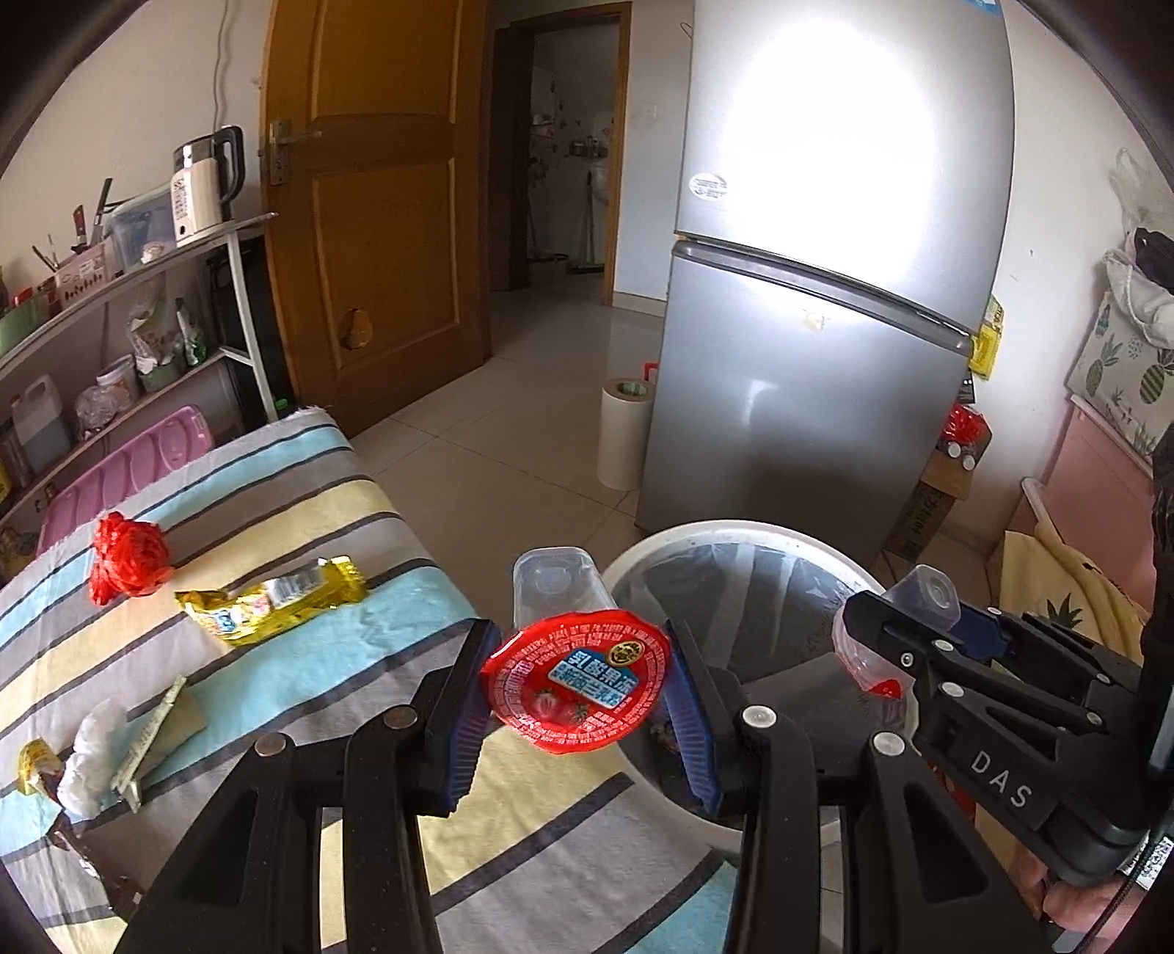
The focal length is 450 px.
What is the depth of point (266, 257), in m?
0.766
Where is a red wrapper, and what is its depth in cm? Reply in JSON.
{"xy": [577, 680], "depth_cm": 9.7}
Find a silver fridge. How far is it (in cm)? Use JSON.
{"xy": [845, 177], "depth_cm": 38.4}
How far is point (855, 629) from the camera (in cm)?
13.9
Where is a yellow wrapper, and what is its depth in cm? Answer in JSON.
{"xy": [271, 607], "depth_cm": 17.5}
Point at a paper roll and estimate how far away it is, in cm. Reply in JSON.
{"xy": [625, 405], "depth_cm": 93.8}
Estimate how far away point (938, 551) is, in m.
0.954
